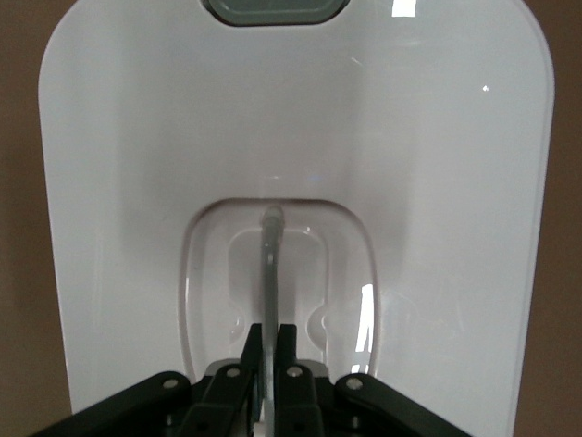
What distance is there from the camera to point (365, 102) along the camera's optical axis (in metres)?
0.172

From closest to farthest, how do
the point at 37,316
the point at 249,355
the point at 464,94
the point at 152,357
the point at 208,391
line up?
1. the point at 208,391
2. the point at 249,355
3. the point at 464,94
4. the point at 152,357
5. the point at 37,316

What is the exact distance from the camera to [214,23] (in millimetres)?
171

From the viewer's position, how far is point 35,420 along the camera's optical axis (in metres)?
0.411

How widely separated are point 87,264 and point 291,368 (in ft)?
0.463

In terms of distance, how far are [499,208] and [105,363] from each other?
227 millimetres

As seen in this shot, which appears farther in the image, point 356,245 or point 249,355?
point 356,245

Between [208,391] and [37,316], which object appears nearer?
[208,391]

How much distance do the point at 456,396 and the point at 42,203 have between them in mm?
403

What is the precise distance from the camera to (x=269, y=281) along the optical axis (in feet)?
0.599

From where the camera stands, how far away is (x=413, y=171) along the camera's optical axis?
6.89 inches

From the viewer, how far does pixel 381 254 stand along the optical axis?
0.604ft

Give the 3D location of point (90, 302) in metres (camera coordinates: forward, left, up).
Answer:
(0.201, 0.113, -0.047)

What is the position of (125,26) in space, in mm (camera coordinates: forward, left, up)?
(173, 80, 93)

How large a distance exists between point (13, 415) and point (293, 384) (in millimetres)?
477

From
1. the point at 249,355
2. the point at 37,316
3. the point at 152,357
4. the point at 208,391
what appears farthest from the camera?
the point at 37,316

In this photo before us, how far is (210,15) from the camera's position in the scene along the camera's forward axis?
17.0 centimetres

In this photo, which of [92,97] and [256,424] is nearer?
[256,424]

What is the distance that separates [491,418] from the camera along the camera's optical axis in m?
0.181

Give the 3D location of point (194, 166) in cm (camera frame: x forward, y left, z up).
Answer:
(18.7, 5.0, 2.7)

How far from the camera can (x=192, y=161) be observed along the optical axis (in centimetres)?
18.7

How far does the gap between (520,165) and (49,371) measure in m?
0.486

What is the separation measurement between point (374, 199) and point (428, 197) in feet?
0.087
